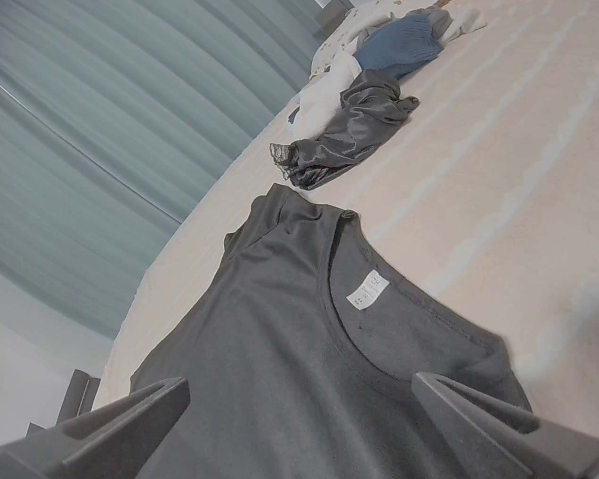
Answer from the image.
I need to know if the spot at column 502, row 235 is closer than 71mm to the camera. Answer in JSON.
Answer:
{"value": false}
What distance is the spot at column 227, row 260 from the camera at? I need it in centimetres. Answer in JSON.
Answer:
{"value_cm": 38.9}
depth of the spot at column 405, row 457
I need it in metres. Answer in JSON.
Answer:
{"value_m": 0.091}
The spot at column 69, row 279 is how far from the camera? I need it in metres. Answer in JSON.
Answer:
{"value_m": 1.600}
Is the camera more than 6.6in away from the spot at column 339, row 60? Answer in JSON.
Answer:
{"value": true}
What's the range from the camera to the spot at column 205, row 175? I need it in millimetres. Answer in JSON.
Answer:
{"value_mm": 1576}
